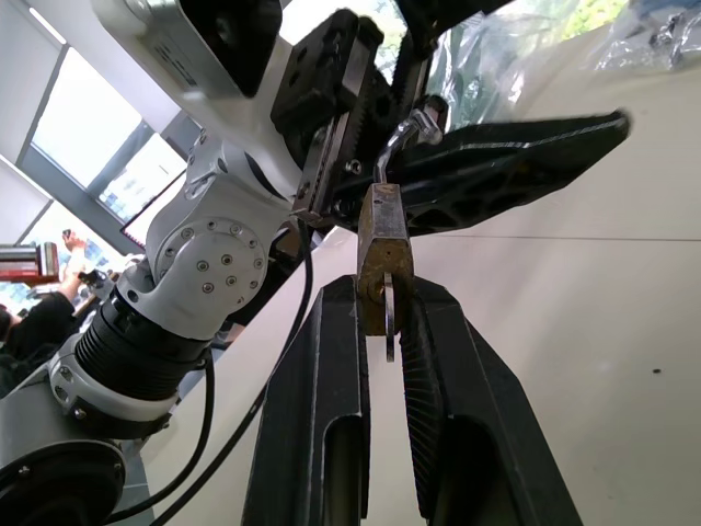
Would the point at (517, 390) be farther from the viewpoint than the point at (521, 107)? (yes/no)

No

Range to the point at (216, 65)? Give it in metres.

0.123 metres

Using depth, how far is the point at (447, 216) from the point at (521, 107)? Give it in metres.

0.443 metres

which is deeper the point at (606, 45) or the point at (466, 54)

The point at (466, 54)

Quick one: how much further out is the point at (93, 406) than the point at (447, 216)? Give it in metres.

0.080 metres

